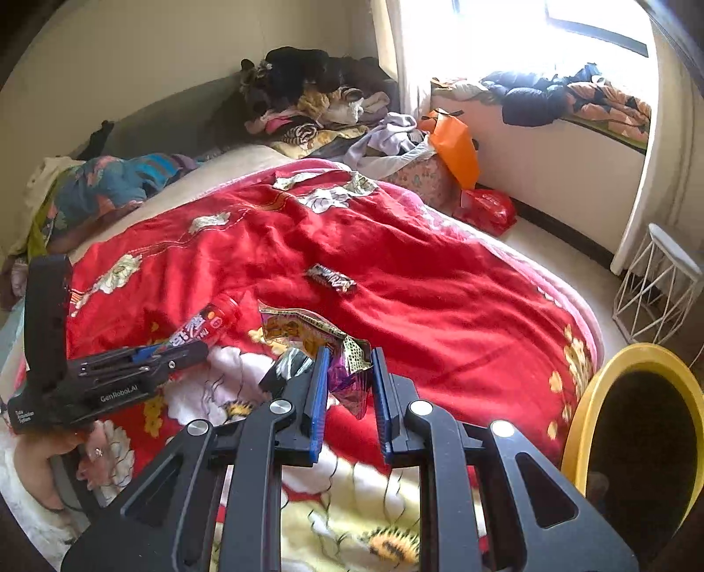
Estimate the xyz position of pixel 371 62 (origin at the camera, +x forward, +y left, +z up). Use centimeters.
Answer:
(140.4, -14.7, 160.5)

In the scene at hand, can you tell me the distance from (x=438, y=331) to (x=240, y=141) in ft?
6.84

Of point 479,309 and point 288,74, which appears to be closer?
point 479,309

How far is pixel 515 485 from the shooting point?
4.2cm

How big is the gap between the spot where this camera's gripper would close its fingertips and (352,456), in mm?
82

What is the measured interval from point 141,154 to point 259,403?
2.12m

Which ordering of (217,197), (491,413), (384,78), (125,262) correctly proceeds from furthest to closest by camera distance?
(384,78) → (217,197) → (125,262) → (491,413)

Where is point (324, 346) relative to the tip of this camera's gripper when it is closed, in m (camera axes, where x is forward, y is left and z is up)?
(0.000, 0.014, 0.009)

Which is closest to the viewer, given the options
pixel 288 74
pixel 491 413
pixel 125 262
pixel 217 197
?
pixel 491 413

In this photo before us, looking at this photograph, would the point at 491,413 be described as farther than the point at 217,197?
No

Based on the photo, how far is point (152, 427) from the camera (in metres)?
0.17

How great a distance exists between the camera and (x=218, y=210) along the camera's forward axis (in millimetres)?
537

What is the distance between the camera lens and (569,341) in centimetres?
20.1

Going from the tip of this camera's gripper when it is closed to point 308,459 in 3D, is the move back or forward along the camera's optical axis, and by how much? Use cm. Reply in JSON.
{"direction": "back", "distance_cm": 6.4}

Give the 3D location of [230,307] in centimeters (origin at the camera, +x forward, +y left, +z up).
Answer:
(22.6, 10.7, -1.6)

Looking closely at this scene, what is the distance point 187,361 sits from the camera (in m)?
0.17

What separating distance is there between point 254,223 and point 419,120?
1.47m

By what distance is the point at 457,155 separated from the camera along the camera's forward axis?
122.7 cm

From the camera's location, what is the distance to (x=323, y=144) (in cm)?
148.7

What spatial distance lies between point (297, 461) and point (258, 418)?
0.02m

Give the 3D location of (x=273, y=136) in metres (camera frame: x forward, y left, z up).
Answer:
(1.455, 0.481, 0.961)

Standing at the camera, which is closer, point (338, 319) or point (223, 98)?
point (338, 319)

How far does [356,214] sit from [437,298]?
180 millimetres

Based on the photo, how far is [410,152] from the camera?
1242 millimetres

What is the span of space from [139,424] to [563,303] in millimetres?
459

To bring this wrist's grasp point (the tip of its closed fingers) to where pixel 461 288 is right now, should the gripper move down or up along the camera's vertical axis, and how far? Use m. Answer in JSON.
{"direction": "up", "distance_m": 0.037}

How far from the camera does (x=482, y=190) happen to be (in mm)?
1327
